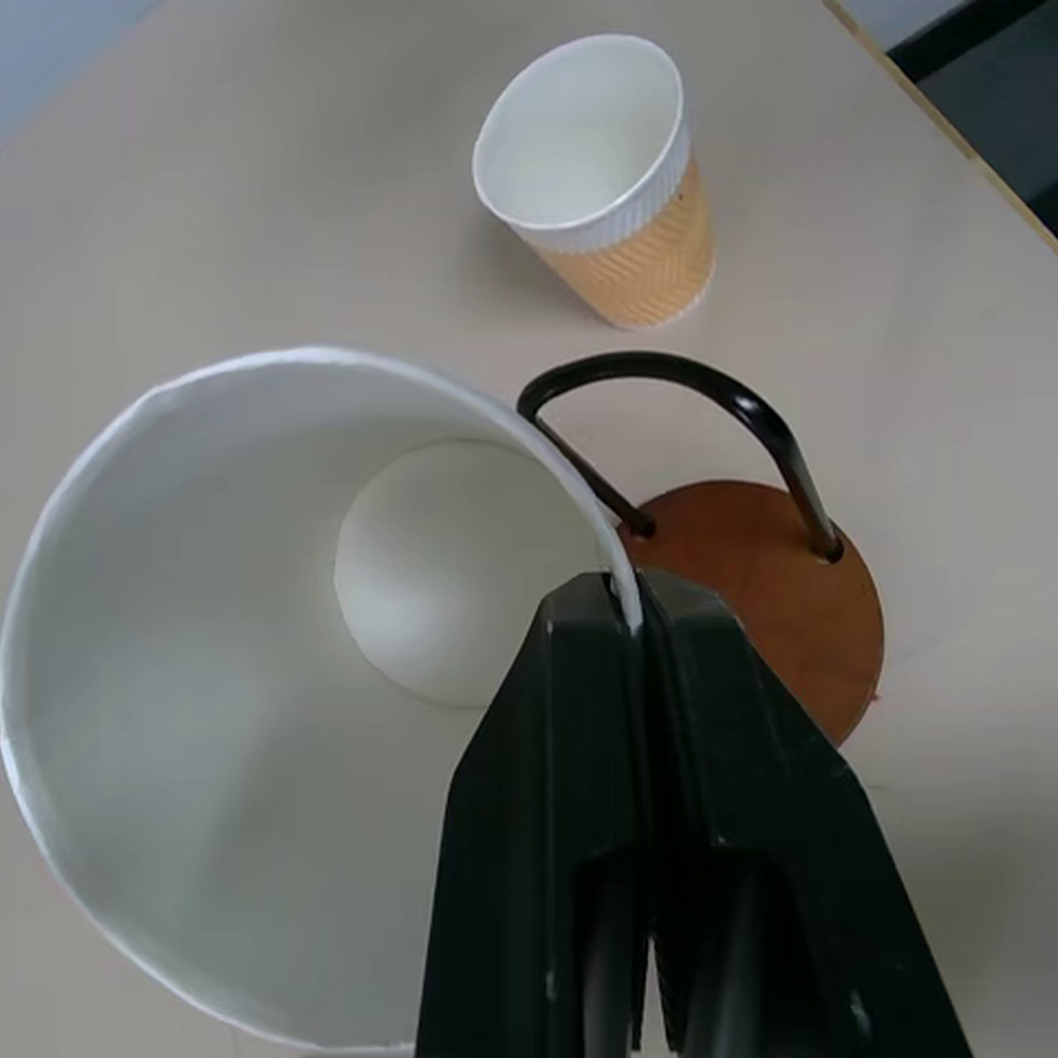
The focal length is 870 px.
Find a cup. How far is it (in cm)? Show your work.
Position in the image: (585, 166)
Endpoints: (560, 48), (620, 325)
Size in the image = √((620 - 560)² + (325 - 48)²) = 283 px
Actual size ≈ 9.8 cm
Depth = focal length · actual size / size in the image = 870 · 9.8 / 283 = 30.1 cm
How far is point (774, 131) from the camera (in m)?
0.341
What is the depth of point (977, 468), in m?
0.279
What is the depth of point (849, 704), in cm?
27.0
